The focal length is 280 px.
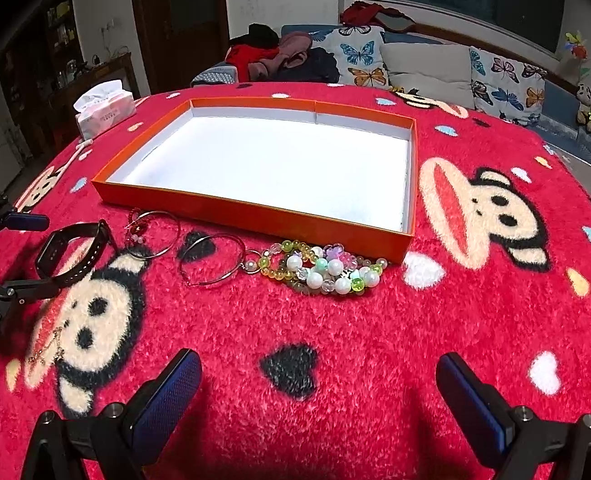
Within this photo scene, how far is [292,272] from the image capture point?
0.17 metres

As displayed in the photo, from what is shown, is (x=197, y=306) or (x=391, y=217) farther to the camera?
(x=391, y=217)

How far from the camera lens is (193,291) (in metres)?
0.17

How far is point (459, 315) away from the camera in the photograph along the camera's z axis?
150 mm

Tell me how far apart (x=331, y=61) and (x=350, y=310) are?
154.8 centimetres

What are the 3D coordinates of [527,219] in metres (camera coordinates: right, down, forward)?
(0.223, -0.027, 0.201)

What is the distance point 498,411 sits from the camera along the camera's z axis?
0.06 meters

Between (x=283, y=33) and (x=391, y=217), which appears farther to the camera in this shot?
(x=283, y=33)

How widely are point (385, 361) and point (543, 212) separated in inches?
9.65

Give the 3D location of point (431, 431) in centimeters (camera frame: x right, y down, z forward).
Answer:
(6.8, 9.6, 10.4)

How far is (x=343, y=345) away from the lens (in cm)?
14.7

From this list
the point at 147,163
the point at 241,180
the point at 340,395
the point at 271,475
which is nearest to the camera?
the point at 271,475

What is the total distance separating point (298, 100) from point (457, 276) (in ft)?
0.87

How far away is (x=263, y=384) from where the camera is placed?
131 mm

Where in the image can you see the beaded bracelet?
[325, 271]

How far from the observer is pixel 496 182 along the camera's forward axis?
9.43 inches

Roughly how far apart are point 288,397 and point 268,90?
46.1 centimetres

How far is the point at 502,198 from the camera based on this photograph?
0.22 meters
